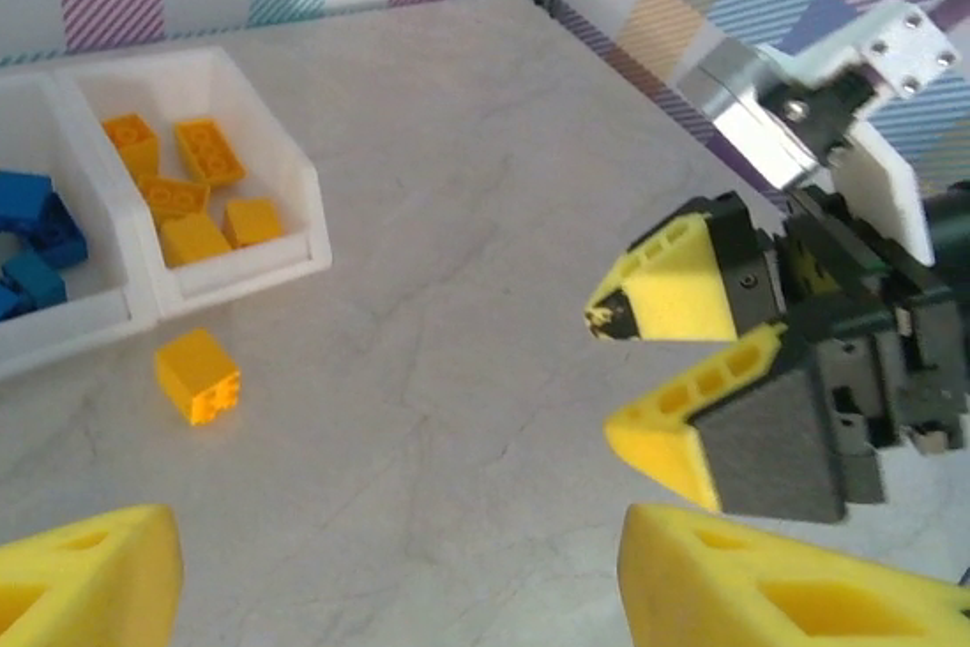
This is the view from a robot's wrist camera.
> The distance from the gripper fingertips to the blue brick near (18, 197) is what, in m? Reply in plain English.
Measured at the fingertips, my distance to the blue brick near (18, 197) is 0.411 m.
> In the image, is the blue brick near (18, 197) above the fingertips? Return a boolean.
True.
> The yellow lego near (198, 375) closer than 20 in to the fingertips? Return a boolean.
True
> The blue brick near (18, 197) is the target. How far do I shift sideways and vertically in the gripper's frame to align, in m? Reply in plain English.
The sideways and vertical offset from the gripper's axis to the blue brick near (18, 197) is 0.230 m left and 0.067 m down.
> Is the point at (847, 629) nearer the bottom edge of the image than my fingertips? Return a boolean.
True.
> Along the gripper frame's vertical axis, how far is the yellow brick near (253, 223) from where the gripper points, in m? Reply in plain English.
In the end effector's frame, the vertical correction needed to align with the yellow brick near (253, 223) is 0.099 m down.
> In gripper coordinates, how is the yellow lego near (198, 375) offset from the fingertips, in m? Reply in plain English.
The fingertips will meet the yellow lego near (198, 375) after a gripper-frame move of 0.109 m left, 0.146 m down and 0.257 m forward.
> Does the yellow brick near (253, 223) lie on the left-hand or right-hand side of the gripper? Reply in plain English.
The lateral correction needed for the yellow brick near (253, 223) is to the left.
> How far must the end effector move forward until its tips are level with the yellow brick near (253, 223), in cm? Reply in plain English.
The approach-axis offset between the TCP and the yellow brick near (253, 223) is 36.9 cm.
